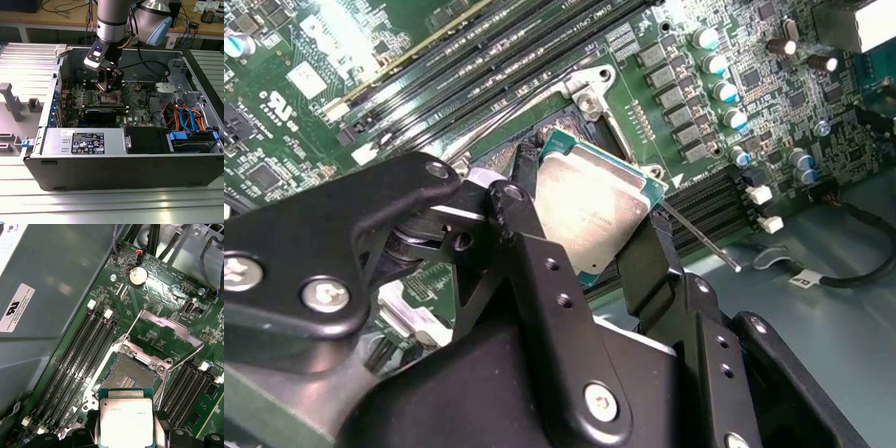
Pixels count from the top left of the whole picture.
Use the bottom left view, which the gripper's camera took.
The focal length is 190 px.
Which has the larger depth value, the cpu at (125,417) or the spot at (169,365)? That's the spot at (169,365).
Along the viewing direction, how far away is the spot at (57,365) (metres)? Approximately 0.210 metres.
i need the depth for the spot at (56,268)
[metres] 0.123 metres or so.
Please report the distance between the lens and the spot at (211,412). [metres] The camera is 0.174 metres from the spot at (211,412).
